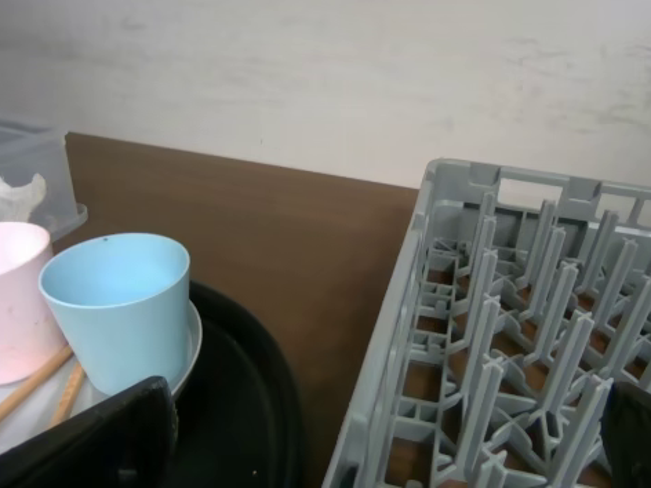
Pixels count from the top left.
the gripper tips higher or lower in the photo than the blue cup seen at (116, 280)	lower
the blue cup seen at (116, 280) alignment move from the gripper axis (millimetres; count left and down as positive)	186, 81
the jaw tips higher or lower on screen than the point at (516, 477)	higher
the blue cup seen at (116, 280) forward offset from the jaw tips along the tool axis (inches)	7.5
